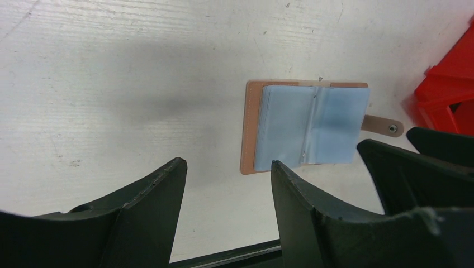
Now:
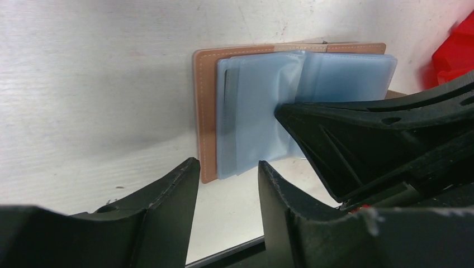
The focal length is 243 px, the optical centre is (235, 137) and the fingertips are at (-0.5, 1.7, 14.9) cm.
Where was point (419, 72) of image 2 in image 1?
[404, 104]
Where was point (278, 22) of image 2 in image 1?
[286, 64]
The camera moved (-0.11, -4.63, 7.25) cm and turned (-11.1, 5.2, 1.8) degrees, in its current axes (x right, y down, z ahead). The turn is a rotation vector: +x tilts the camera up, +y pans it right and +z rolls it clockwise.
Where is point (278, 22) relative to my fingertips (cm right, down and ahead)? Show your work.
Match in image 1: (286, 64)
Lens distortion: small
Corrected for the turn = (286, 64) rotated by (11.1, -5.2, -1.8) degrees = (263, 9)
Shift in x = 263 − 278 = -15 px
Pixels from centre = 263 − 235 = 28 px
Depth = (focal length × move right − pixels from centre × move ahead) / shift = (243 × (-0.11) − 28 × 7.25) / (-15) = (-26.73 − 203) / (-15) = -229.73 / (-15) = 15.3 cm
Right of the camera = (x − centre x) × depth / focal length = (278 − 235) × 15.3 / 243 = 2.7 cm
Down from the camera = (y − centre y) × depth / focal length = (22 − 137) × 15.3 / 243 = -7.2 cm
From the fingertips = (right, down, depth) − fingertips = (2.7, -7.2, 15.3) − (-0.5, 1.7, 14.9) = (3.2, -8.9, 0.4) cm
Between the fingers? no
